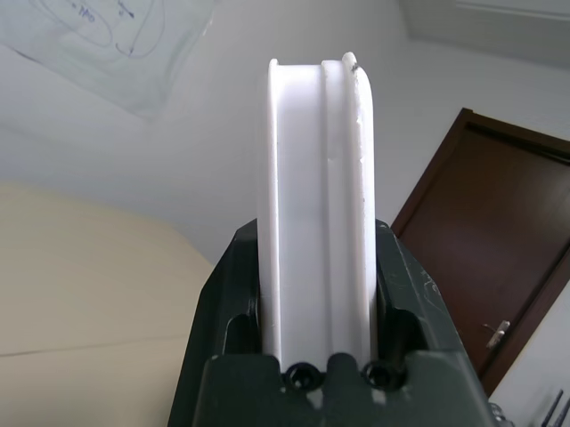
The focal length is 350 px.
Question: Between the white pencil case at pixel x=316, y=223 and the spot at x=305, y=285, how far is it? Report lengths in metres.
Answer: Approx. 0.015 metres

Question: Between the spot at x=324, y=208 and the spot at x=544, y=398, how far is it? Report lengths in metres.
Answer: Approx. 2.233 metres

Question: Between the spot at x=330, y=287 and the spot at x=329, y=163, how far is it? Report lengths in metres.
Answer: Approx. 0.030 metres

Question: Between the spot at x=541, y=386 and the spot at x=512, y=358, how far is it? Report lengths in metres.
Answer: Approx. 0.161 metres

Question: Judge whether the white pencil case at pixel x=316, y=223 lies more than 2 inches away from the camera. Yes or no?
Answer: Yes

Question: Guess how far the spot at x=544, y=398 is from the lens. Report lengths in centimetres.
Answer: Approx. 170.4 centimetres

